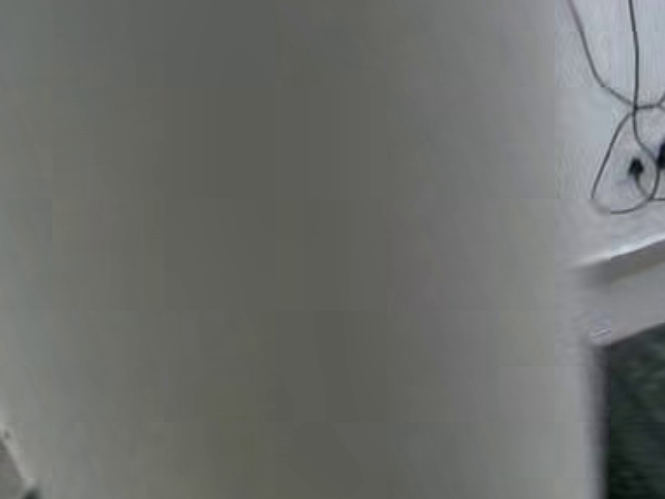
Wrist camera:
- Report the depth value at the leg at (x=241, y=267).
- 4.6 cm.
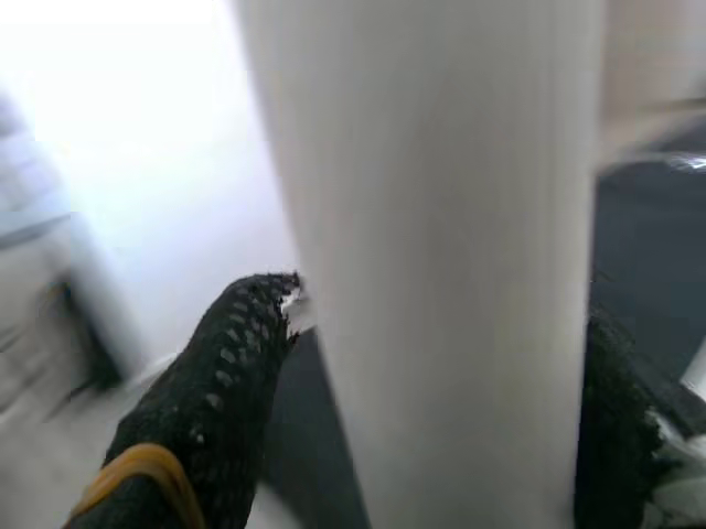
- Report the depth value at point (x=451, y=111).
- 5.0 cm.
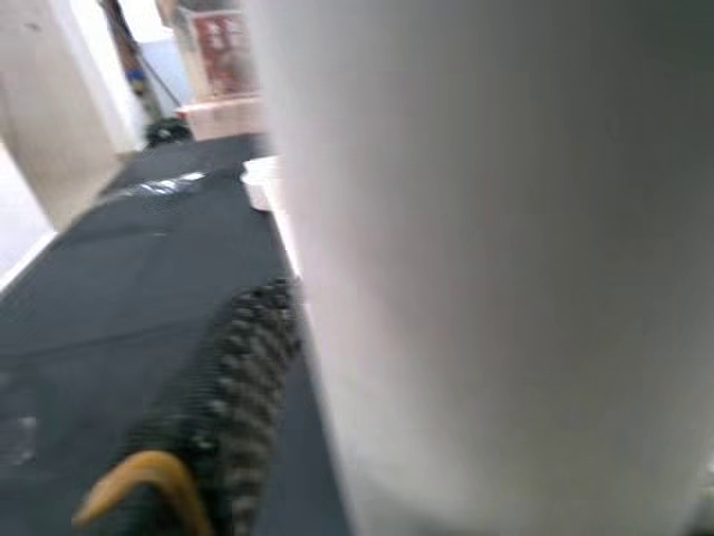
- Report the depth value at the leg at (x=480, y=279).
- 4.7 cm.
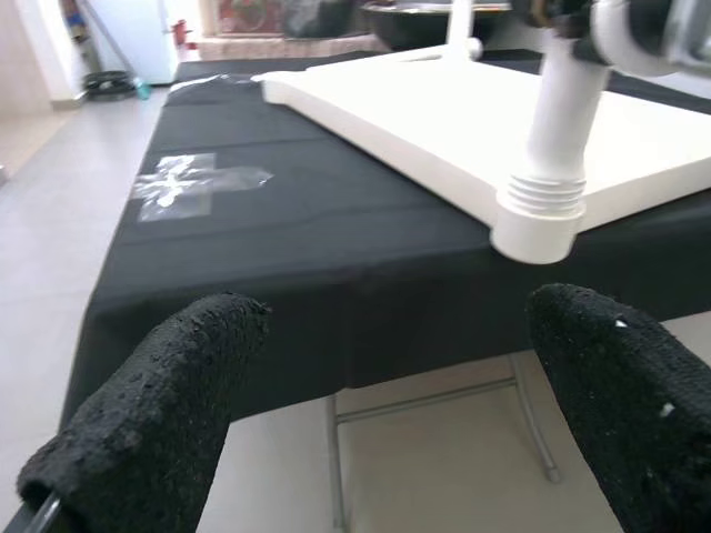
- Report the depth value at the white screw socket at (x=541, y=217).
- 29.7 cm.
